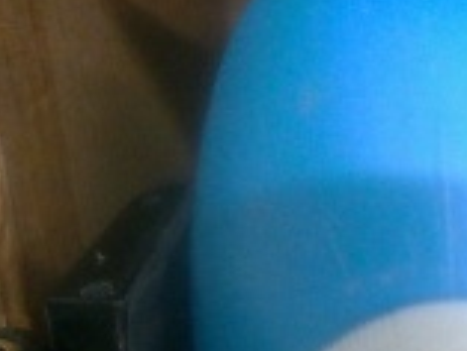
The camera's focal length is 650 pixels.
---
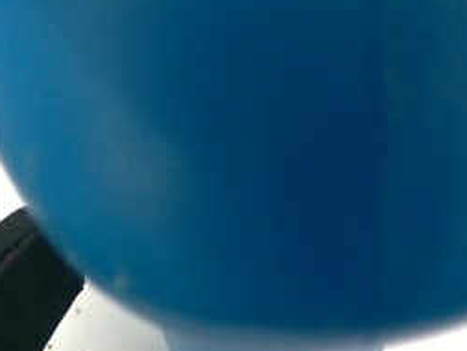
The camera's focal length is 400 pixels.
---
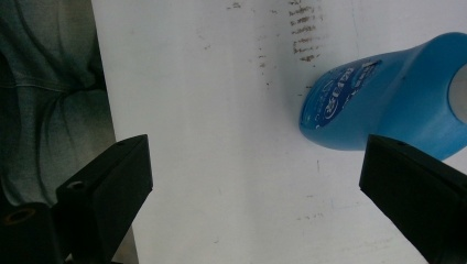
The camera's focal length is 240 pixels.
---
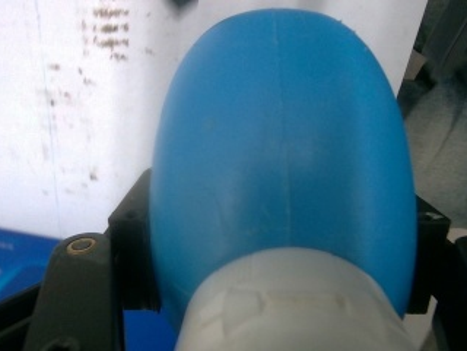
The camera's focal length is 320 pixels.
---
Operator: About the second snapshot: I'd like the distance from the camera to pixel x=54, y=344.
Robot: 6.3 inches
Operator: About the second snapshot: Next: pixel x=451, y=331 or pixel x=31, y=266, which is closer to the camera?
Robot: pixel x=31, y=266
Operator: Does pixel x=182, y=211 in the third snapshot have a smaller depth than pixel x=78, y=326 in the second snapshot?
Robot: nope
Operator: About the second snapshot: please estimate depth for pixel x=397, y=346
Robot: 6.0 inches
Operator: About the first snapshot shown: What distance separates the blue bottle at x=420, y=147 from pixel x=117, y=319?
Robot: 1.4 inches
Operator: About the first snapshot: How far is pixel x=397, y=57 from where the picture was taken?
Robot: 2.6 inches
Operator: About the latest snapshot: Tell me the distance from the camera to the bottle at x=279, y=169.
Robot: 2.6 inches
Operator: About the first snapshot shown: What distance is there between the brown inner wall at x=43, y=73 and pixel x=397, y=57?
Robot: 1.9 inches
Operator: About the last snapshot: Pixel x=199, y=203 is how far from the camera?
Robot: 2.7 inches
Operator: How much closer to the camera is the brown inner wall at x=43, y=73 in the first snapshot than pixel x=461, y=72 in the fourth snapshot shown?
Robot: 11.1 inches
